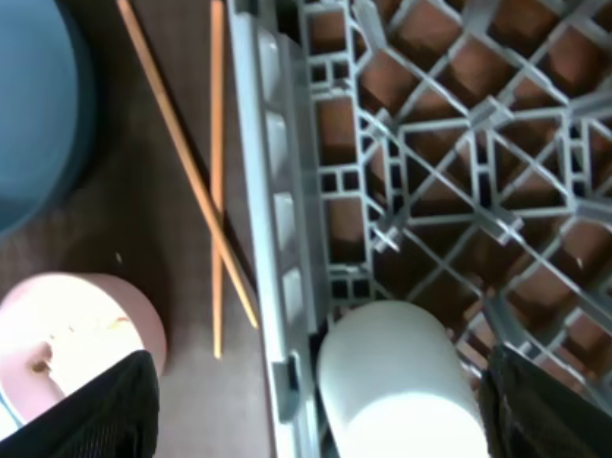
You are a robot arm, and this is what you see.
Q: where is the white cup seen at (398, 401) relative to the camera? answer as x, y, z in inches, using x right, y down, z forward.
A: (1.3, 2.8, 7.2)
